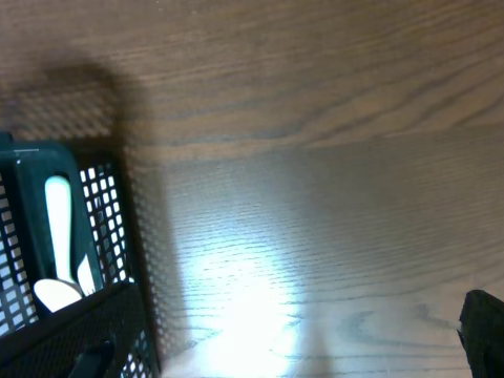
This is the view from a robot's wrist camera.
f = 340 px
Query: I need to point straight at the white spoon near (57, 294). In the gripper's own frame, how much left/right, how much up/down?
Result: 24.1 centimetres to the left, then 16.5 centimetres down
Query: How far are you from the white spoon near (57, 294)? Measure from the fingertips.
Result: ~34.8 centimetres
